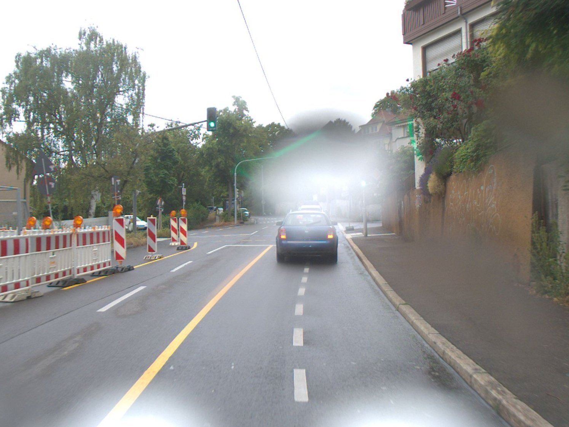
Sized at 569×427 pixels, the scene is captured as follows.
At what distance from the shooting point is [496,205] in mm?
13164

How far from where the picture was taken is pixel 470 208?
50.5ft

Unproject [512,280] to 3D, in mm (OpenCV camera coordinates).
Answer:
(4179, 1171, 11500)

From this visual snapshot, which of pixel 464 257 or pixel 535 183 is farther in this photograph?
pixel 464 257

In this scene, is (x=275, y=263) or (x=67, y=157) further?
(x=67, y=157)

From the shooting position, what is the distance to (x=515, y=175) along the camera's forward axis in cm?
1201

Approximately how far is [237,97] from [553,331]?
184 feet

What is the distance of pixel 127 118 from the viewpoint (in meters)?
36.4

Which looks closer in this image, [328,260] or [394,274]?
[394,274]

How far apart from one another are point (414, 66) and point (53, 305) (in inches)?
648

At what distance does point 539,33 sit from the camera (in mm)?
6433

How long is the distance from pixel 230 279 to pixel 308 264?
3932 mm

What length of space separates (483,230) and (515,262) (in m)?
2.48

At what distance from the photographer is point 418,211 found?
876 inches

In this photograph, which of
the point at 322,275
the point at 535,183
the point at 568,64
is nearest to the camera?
the point at 568,64

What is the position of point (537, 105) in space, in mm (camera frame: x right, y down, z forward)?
(4271, -1748, 10574)

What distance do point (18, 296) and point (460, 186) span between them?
11258 mm

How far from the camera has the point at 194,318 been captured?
8.60m

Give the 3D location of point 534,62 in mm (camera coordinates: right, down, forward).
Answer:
(3850, -2228, 9652)

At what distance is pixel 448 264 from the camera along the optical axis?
14743 mm

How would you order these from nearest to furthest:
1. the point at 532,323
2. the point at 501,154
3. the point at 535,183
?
1. the point at 532,323
2. the point at 535,183
3. the point at 501,154

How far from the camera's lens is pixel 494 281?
11.9 meters

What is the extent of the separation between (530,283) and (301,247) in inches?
261
